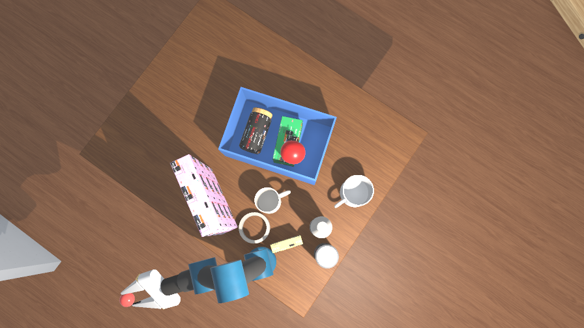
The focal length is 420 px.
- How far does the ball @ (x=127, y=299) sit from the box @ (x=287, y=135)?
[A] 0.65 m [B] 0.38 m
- A
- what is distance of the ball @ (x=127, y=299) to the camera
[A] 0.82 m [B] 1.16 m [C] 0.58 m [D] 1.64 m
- B
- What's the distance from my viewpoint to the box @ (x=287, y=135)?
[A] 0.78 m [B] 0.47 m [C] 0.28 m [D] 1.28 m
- D
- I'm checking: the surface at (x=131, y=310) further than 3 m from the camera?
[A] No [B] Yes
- A
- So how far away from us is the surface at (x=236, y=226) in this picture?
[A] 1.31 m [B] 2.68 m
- A
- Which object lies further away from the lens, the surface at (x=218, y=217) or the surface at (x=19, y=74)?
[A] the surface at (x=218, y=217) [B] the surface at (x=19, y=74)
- B
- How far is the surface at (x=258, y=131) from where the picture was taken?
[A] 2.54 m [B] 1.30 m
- B
